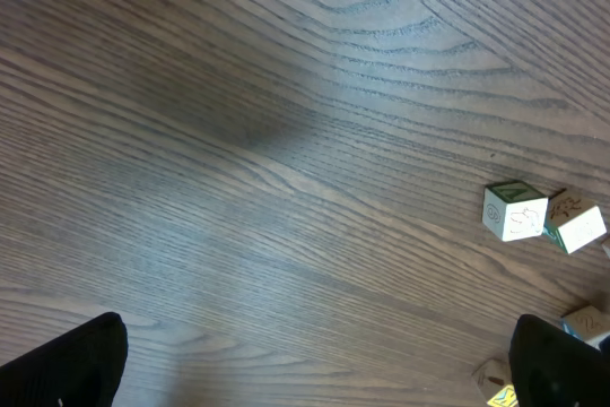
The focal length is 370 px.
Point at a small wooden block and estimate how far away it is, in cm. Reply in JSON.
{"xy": [574, 218], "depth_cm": 25.7}
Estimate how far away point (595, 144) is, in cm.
26.6
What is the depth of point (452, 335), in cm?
33.9
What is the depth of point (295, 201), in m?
0.259
